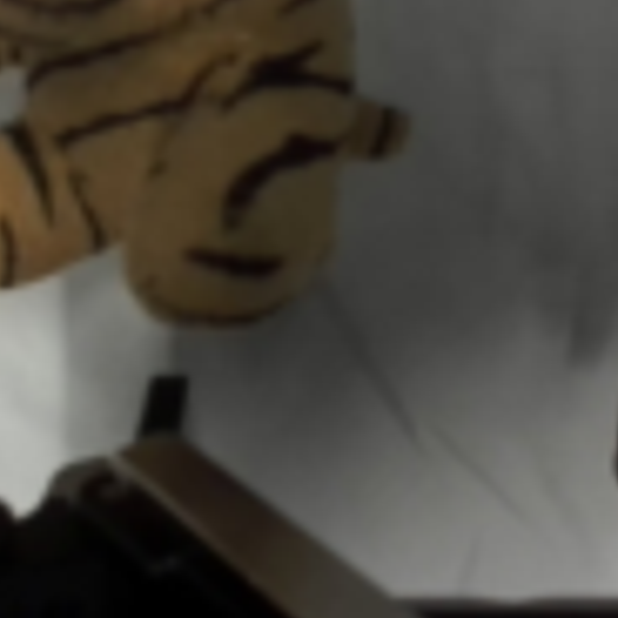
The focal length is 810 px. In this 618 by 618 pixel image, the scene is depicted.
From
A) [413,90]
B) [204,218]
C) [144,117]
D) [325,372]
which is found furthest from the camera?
[325,372]

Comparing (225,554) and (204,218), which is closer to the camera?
(225,554)

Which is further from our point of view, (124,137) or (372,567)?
(372,567)

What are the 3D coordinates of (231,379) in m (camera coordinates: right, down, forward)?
(-0.019, 0.017, 0.195)

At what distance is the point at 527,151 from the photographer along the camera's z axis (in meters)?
0.177

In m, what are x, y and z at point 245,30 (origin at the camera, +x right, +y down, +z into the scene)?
(-0.010, -0.042, 0.119)

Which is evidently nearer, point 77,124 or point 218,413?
point 77,124

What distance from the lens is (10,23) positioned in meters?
0.098

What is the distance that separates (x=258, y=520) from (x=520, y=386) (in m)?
0.117

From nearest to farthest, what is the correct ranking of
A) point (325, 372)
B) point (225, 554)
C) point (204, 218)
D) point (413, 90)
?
point (225, 554) < point (204, 218) < point (413, 90) < point (325, 372)

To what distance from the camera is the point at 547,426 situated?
200 millimetres

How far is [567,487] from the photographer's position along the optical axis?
206 mm

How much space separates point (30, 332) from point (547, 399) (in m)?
0.124

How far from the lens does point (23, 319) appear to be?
0.189m

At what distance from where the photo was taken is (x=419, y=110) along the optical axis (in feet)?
0.570

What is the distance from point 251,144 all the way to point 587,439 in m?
0.127

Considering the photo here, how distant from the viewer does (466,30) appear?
0.168 m

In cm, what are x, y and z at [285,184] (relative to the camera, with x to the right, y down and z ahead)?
(-0.4, -1.8, 11.6)

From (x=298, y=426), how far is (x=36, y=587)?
0.351ft

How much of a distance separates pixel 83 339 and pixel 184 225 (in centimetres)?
9.2

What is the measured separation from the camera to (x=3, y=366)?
0.634 ft

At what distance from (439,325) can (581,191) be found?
0.042 metres

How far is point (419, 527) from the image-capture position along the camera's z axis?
210 mm
